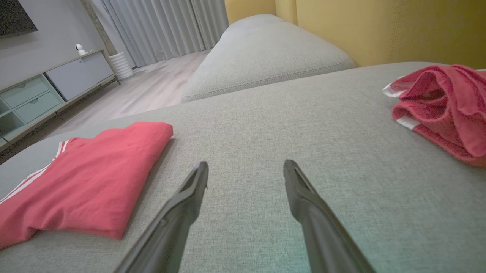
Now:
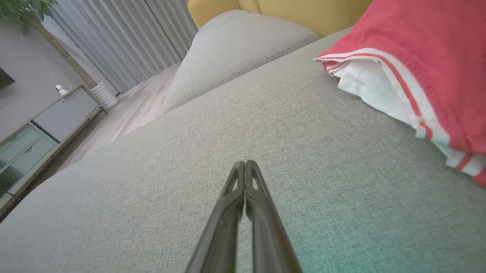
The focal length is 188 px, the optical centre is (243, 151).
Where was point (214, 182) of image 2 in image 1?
[238, 193]
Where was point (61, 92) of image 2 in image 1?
[80, 52]
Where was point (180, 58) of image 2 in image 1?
[204, 47]
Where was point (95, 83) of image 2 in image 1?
[116, 51]
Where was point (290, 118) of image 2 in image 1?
[327, 145]
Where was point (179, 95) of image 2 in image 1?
[201, 86]
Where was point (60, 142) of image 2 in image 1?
[67, 101]
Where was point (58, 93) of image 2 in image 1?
[76, 52]
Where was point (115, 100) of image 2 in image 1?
[130, 73]
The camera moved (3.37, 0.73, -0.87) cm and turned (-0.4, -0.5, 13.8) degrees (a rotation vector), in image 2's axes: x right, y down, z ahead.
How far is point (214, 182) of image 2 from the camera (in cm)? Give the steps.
In image 1: (238, 193)
Lens distortion: small
Without the rotation = (238, 193) rotated by (0.4, 0.5, -13.8) degrees = (250, 191)
Disparity in x = 250 - 214 = 36 px
Pixels from centre = 250 - 243 = 7 px
Depth = (focal length * move right - pixels from centre * move ahead) / disparity = (188 * 3.37 - 7 * (-0.87)) / 36 = (633.56 - (-6.09)) / 36 = 639.65 / 36 = 17.8 cm
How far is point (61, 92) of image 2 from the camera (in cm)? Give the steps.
In image 1: (80, 52)
Lens distortion: too large to triangulate
Depth by eye: about 226.5 cm
